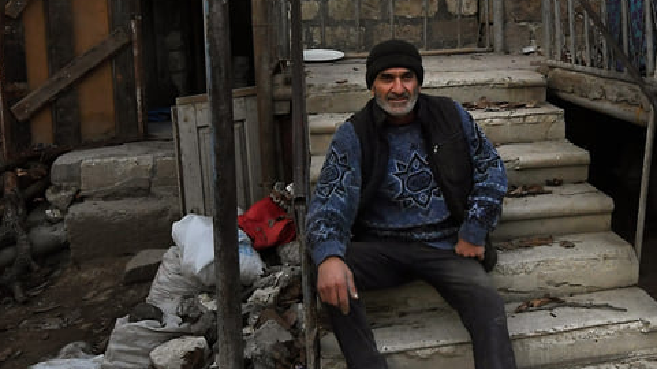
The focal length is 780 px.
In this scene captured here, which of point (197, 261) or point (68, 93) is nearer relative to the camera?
point (197, 261)

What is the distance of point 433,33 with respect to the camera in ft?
27.1

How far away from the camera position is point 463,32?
824 centimetres

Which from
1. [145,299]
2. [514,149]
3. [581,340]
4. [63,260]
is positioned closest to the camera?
[581,340]

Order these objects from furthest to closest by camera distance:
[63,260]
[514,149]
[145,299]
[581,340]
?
[63,260], [145,299], [514,149], [581,340]

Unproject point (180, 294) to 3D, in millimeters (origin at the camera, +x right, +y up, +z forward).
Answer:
(-957, -718, 5632)

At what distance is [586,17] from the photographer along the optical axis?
5.05m

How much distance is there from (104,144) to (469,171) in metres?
4.89

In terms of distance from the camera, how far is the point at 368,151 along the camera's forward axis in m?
3.85

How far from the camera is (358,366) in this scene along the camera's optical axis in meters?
3.64

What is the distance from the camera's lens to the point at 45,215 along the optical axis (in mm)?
7380

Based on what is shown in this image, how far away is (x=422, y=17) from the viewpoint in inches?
318

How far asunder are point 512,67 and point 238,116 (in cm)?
229

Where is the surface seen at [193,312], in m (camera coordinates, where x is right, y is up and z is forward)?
(-0.84, -0.81, 5.42)

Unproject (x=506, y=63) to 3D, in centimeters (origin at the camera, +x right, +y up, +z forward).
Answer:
(150, 101, 631)

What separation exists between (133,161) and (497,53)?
3.51 metres

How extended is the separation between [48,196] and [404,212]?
176 inches

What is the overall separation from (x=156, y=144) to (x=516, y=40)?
12.3 feet

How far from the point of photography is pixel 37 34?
7.56m

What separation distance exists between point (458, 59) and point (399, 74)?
11.3 ft

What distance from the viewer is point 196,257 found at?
220 inches

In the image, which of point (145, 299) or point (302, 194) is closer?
point (302, 194)

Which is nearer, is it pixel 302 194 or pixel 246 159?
pixel 302 194
